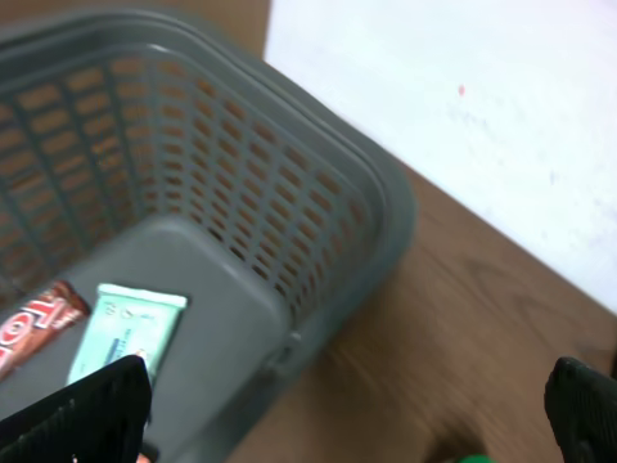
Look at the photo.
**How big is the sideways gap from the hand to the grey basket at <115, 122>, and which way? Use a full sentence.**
Measured left/right from the fingertips, the grey basket at <115, 122> sits 21.1 cm to the left.

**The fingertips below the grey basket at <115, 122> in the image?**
Yes.

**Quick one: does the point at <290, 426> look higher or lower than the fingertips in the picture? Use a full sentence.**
In the picture, the point at <290, 426> appears lower than the fingertips.

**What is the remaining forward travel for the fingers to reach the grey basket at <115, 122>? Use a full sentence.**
Along where the gripper points, the separation between its tips and the grey basket at <115, 122> is 31.5 cm.

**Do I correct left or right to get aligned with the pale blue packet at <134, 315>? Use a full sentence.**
The pale blue packet at <134, 315> lies to the gripper's left.

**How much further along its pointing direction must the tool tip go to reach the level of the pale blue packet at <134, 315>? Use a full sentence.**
The fingertips would draw level with the pale blue packet at <134, 315> after a forward move of 26.6 cm.

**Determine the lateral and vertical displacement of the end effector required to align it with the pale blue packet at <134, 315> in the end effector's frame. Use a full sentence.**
To line the gripper up with the pale blue packet at <134, 315> in its own frame, it should move 21.1 cm to the left and 18.7 cm down.

